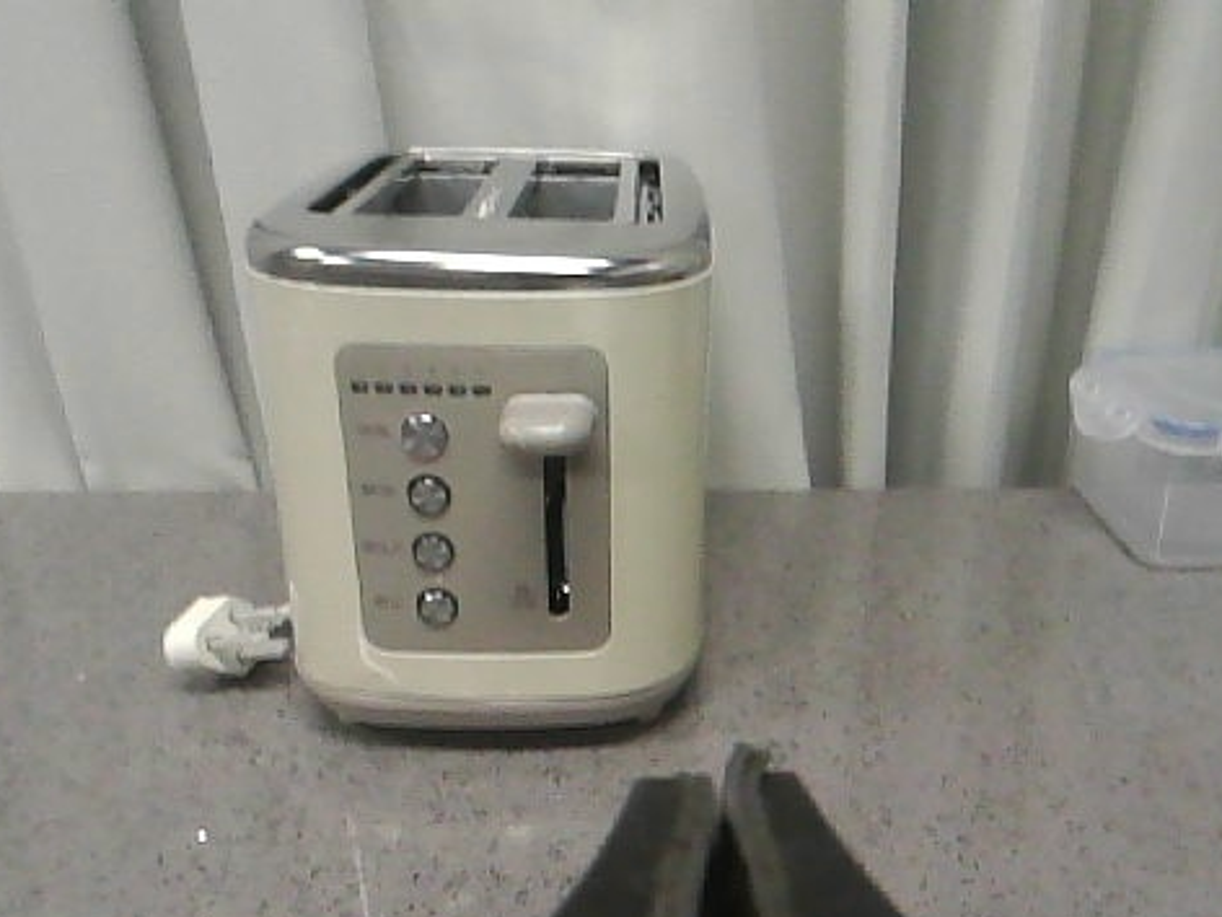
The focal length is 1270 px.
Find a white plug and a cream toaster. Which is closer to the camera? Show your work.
White plug: pixel (226, 635), depth ≈ 48.8 cm
Cream toaster: pixel (480, 322), depth ≈ 38.6 cm
Compare the depths: 38.6 < 48.8
Answer: cream toaster
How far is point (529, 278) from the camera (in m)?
0.384
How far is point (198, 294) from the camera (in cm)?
63.5
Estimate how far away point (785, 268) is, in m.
0.655
